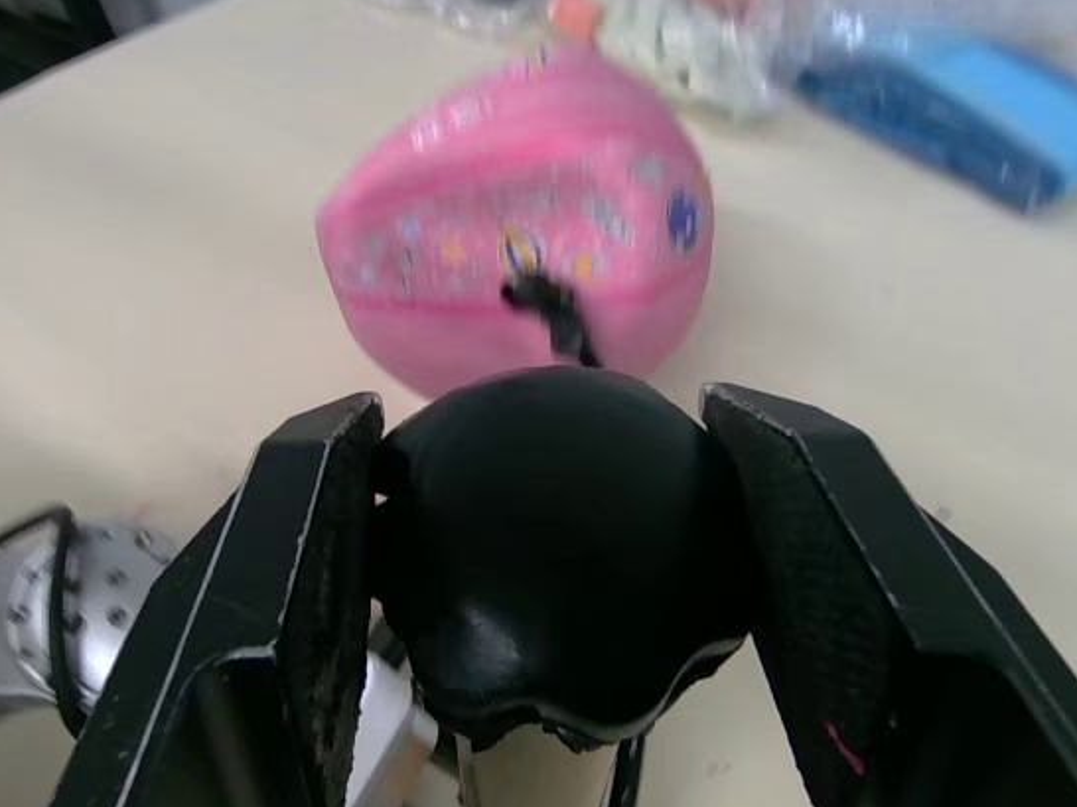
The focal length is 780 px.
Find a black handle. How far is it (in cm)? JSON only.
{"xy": [555, 551], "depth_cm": 7.6}
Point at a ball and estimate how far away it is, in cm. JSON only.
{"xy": [513, 243], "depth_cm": 30.5}
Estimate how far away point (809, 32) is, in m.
0.522
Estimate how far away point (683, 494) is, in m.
0.083
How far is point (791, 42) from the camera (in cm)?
52.0
